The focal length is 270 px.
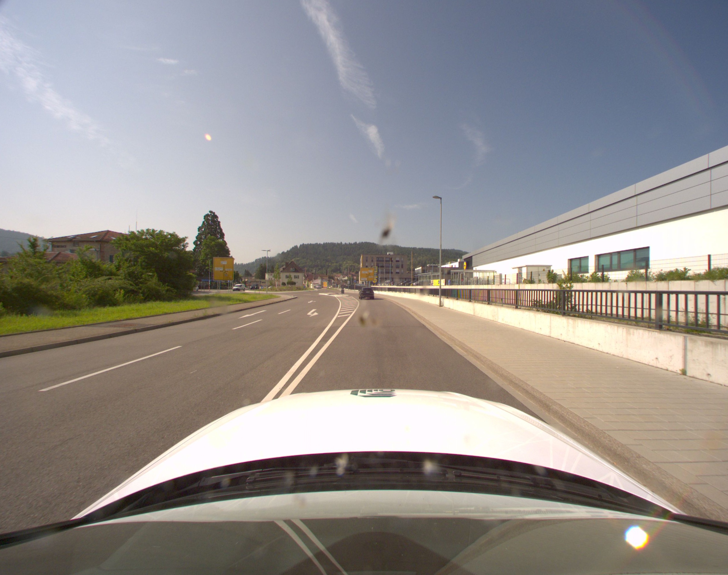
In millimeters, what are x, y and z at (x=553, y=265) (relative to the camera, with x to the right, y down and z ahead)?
(18185, -2015, 26829)

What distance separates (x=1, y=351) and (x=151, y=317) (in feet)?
24.0

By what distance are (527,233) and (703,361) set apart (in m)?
33.3

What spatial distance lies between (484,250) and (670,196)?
102 ft

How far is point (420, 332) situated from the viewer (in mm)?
9354

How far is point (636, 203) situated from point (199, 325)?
91.3 feet

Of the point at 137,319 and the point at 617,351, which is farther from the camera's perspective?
the point at 137,319

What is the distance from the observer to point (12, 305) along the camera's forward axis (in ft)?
36.4

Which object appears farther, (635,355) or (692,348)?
(635,355)

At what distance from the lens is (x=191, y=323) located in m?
12.7

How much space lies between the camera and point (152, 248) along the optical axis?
1000 inches

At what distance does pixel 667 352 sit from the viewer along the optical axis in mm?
4567

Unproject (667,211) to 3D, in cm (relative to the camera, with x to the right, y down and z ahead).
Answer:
(1834, -449, 1673)

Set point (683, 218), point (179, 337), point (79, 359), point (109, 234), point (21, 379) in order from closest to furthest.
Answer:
1. point (21, 379)
2. point (79, 359)
3. point (179, 337)
4. point (683, 218)
5. point (109, 234)

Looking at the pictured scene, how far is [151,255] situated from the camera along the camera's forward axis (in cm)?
2375

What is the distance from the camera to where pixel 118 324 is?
11.0 meters

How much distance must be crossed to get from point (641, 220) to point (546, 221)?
10886mm

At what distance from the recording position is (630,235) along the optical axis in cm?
1950

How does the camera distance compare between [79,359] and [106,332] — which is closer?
[79,359]

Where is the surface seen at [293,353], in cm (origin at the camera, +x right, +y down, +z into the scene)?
(-176, 155, 631)

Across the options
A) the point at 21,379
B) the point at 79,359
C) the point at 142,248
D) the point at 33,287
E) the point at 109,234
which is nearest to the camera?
the point at 21,379

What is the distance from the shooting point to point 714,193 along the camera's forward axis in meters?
14.3

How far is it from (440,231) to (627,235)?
44.3 feet
